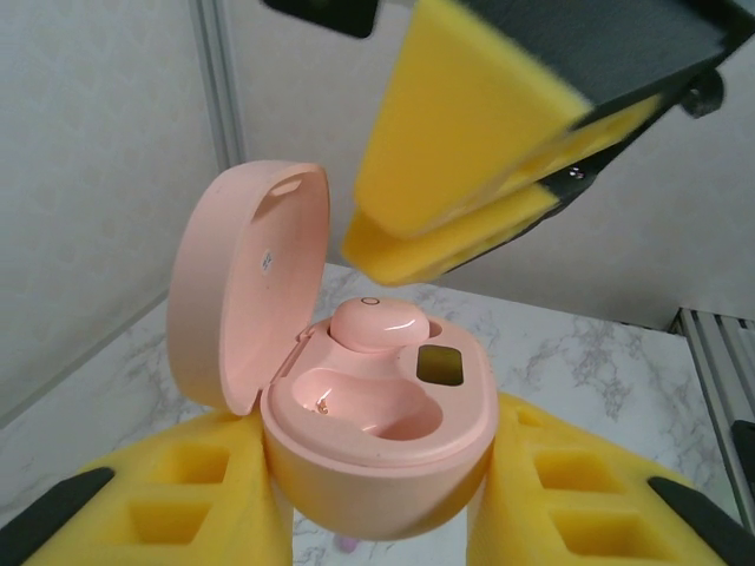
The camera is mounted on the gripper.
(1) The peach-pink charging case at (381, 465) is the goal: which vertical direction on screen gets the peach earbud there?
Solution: down
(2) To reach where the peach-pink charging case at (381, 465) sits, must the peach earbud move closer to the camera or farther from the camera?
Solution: closer
